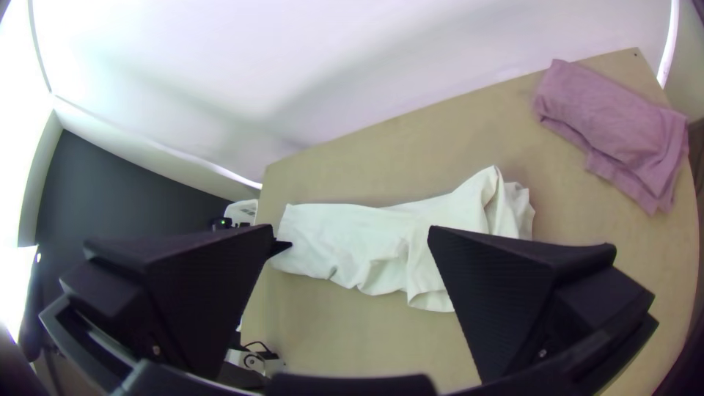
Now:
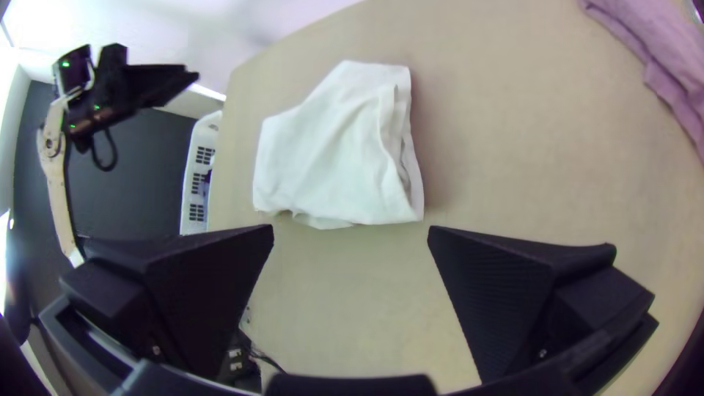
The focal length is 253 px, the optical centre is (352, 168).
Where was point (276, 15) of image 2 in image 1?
[307, 125]
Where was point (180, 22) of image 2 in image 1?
[222, 121]
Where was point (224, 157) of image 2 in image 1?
hidden
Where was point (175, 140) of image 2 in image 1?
[206, 215]
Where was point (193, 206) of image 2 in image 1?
hidden
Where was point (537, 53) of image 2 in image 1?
[502, 167]
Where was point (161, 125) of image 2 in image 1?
[194, 200]
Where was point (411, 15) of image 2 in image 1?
[415, 140]
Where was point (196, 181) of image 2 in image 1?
hidden
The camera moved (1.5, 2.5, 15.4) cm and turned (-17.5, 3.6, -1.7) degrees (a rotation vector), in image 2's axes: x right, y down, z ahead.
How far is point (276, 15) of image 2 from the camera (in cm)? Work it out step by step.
Same point in image 1: (307, 125)
Lens distortion: too large to triangulate
Estimated depth ≈ 55.2 cm
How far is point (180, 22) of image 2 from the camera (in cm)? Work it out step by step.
Same point in image 1: (222, 121)
Lens distortion: too large to triangulate
Estimated depth ≈ 51.4 cm
